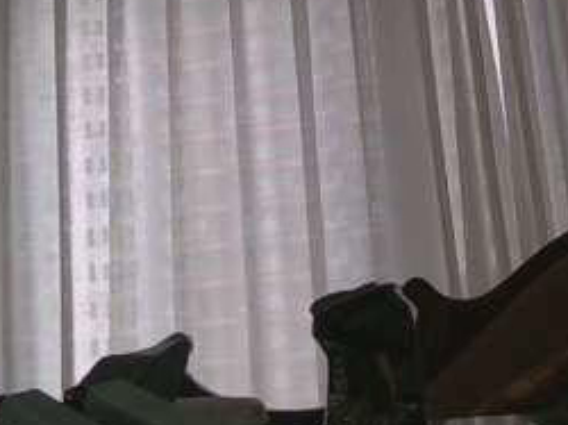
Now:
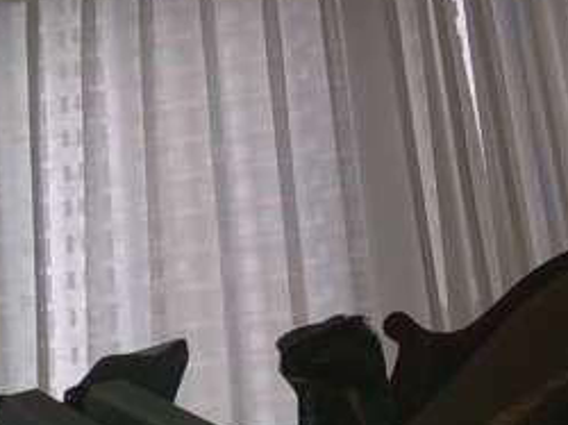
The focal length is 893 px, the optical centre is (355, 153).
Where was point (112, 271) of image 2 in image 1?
[133, 229]
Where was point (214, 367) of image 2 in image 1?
[234, 325]
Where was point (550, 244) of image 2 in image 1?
out of view
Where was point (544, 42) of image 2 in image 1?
out of view
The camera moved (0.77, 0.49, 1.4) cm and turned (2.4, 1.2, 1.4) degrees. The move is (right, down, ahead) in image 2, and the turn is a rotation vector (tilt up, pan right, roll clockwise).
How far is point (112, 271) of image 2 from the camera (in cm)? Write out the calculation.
Match in image 1: (133, 229)
Lens distortion: small
With the camera's turn undone = (133, 229) rotated by (-2.4, -1.2, -1.4) degrees = (114, 273)
Disparity in x = 114 - 112 = 2 px, too small to triangulate
Depth ≈ 262.8 cm
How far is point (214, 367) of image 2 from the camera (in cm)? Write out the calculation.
Match in image 1: (234, 325)
Lens distortion: small
With the camera's turn undone = (234, 325) rotated by (-2.4, -1.2, -1.4) degrees = (218, 368)
Disparity in x = 218 - 214 = 4 px, too small to triangulate
Depth ≈ 253.1 cm
